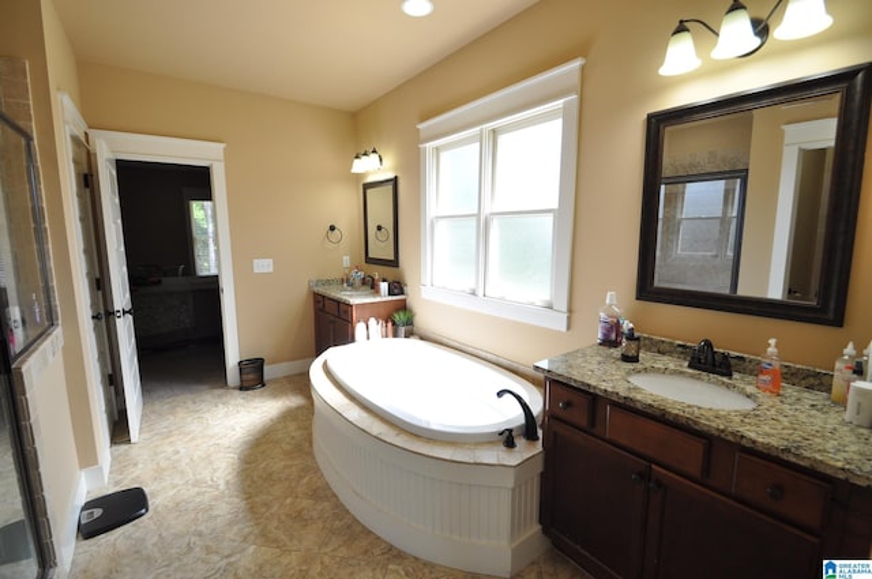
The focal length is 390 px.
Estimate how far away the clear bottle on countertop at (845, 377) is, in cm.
126.5
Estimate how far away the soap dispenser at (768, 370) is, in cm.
139.0
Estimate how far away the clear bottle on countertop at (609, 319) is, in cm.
192.2
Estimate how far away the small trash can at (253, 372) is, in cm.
374.6
